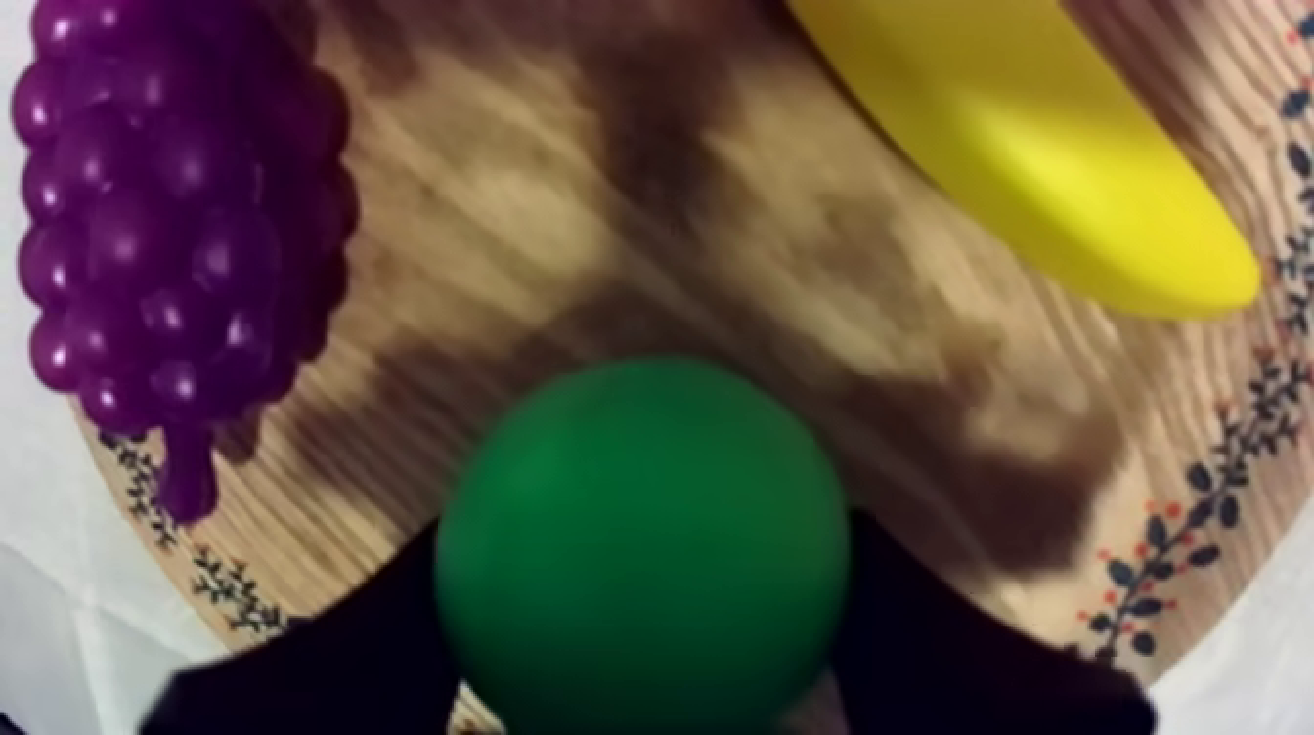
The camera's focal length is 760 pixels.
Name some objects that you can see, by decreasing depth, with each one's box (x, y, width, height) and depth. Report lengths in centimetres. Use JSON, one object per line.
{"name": "round wooden board", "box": [92, 0, 1222, 682], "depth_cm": 12.7}
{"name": "purple grape bunch", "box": [12, 0, 348, 524], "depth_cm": 9.6}
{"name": "yellow banana", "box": [790, 0, 469, 319], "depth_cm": 8.3}

